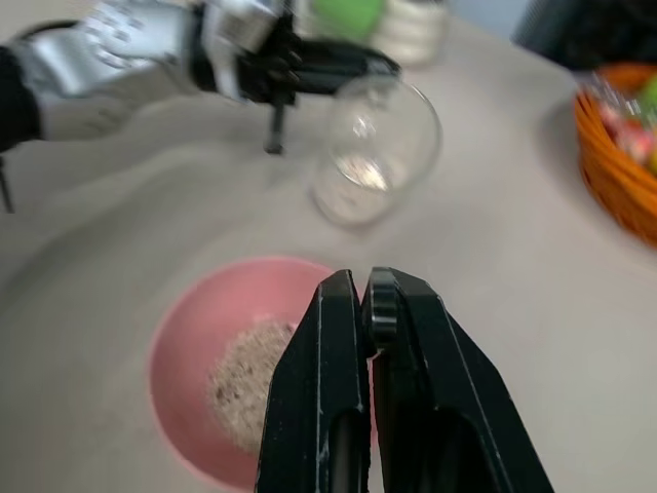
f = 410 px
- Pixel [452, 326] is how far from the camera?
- roughly 2.8in
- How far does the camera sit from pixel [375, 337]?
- roughly 2.8in
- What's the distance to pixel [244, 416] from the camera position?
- roughly 9.2in
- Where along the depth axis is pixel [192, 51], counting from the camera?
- roughly 10.1in
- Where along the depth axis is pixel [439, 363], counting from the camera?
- roughly 2.5in
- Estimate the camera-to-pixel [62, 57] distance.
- roughly 9.4in
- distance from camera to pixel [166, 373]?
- roughly 8.6in
